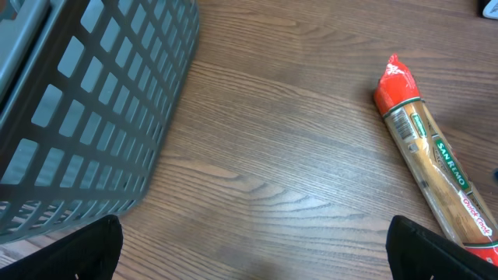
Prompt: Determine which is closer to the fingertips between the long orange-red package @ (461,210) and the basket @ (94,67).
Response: the basket

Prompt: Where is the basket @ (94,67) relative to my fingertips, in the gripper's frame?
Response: 11.5 cm left, 3.9 cm up, 11.9 cm forward

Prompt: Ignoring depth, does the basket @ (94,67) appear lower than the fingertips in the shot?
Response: no

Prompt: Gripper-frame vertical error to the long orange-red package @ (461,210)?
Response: 13.6 cm down

